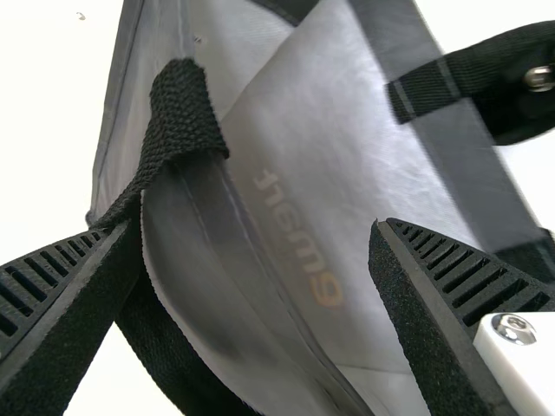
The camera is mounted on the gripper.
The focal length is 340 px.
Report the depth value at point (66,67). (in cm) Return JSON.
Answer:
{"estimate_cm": 48.1}
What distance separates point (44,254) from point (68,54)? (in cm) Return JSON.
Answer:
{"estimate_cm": 52.4}
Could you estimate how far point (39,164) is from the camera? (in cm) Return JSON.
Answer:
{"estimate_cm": 42.2}
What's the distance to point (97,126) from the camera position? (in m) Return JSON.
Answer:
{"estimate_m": 0.477}
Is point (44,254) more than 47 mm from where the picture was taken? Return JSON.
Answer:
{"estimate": true}
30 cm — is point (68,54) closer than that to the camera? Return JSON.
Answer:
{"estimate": false}
